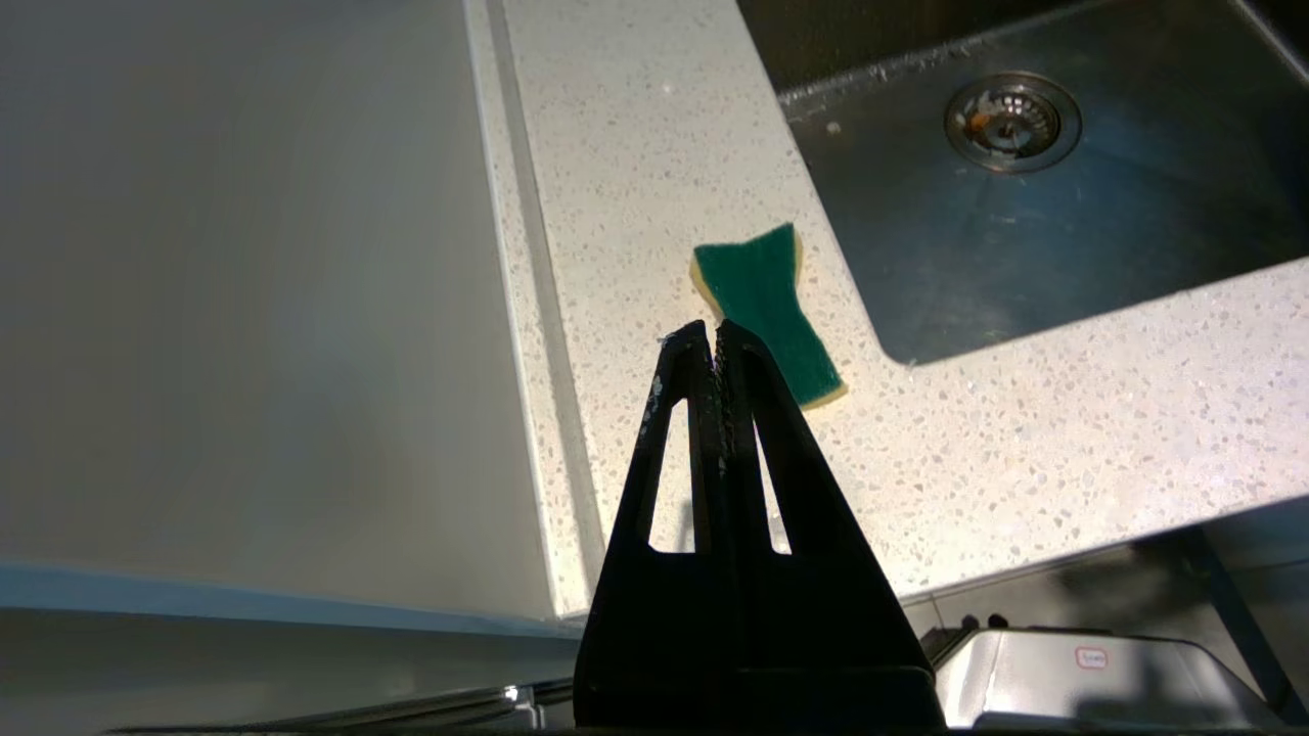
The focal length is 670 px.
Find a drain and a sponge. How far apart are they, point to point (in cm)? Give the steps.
Drain: at (1010, 113), depth ~ 48.1 cm
Sponge: at (742, 272), depth ~ 33.8 cm
Gap in the image plane ~ 26.1 cm
Depth gap = 48.1 - 33.8 = 14.3 cm
Straight-line distance = sqrt(gap in the image plane**2 + depth gap**2) = sqrt(26.1**2 + 14.3**2) = 29.8 cm
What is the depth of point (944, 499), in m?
0.30
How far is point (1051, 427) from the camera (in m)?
0.30
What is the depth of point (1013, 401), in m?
0.30
